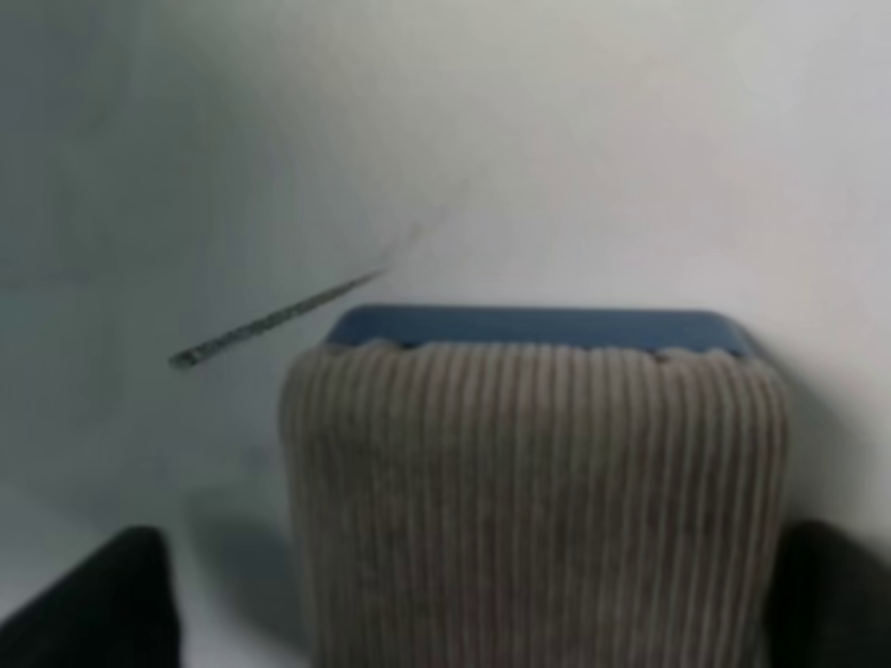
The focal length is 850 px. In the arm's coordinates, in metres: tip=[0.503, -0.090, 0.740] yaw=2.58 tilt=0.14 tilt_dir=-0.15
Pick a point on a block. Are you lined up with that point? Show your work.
Block: pixel (536, 501)
Spot straight below the gripper: (466, 546)
Gap right in the image ≈ 0.008 m
Gap up in the image ≈ 0.021 m
Image right, in the arm's axes = (cos(yaw), sin(yaw)) = (cos(2.58), sin(2.58)) = (-0.846, 0.533)
Image up, in the arm's axes = (-sin(yaw), cos(yaw)) = (-0.533, -0.846)
Move = gap right · image right + gap up · image up = 0.008 · (-0.846, 0.533) + 0.021 · (-0.533, -0.846) = (-0.018, -0.014) m
Target = tip + move = (0.503, -0.090) + (-0.018, -0.014) = (0.485, -0.104) m
Distance to move = √((-0.018)² + (-0.014)²) = 0.023 m
Lined up (within 0.02 m)? 0.023 ≥ 0.02, so no
